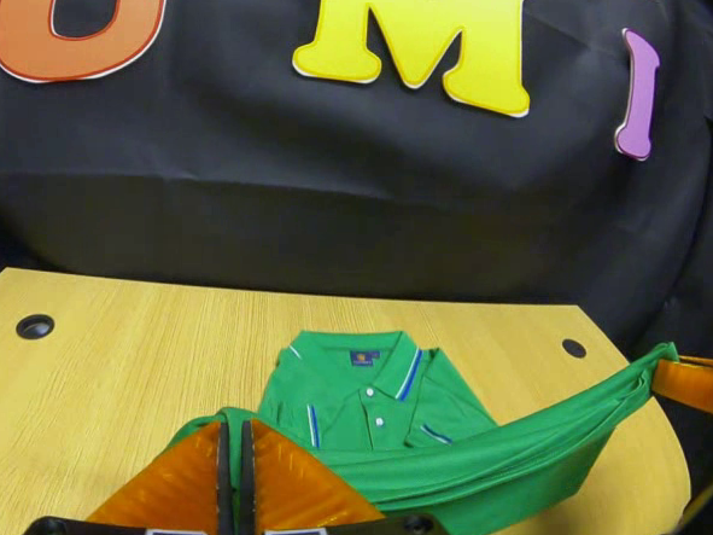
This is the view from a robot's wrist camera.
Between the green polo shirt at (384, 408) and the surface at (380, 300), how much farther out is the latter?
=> Estimated 20.4 cm.
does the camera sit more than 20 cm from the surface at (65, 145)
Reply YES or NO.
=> YES
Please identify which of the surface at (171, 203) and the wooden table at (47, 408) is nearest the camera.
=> Looks like the wooden table at (47, 408).
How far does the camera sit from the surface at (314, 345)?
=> 43.5 cm from the camera.
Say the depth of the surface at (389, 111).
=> Roughly 45.0 cm.
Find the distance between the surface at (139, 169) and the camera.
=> Roughly 40.6 cm.
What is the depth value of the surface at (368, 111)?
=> Roughly 44.4 cm.
